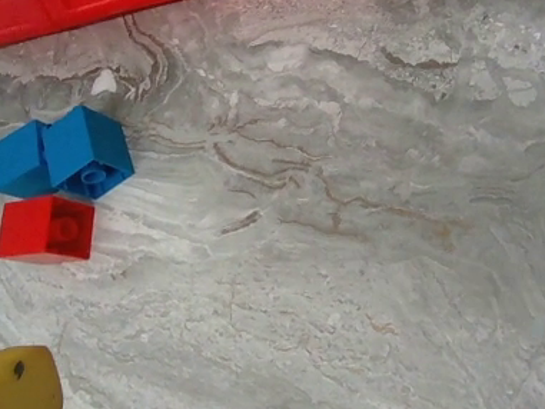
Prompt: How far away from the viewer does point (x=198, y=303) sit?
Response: Somewhere near 29.2 cm.

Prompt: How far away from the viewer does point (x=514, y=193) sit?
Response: Somewhere near 22.6 cm.

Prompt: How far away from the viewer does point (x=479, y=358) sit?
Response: Somewhere near 22.0 cm.

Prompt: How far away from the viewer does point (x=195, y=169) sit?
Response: Somewhere near 31.3 cm.

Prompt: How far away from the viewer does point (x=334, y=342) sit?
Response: Somewhere near 25.2 cm.

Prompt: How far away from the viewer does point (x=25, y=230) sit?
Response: Somewhere near 32.1 cm.

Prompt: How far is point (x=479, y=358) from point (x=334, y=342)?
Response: Estimated: 6.3 cm.

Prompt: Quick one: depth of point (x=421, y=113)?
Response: Approximately 25.4 cm.

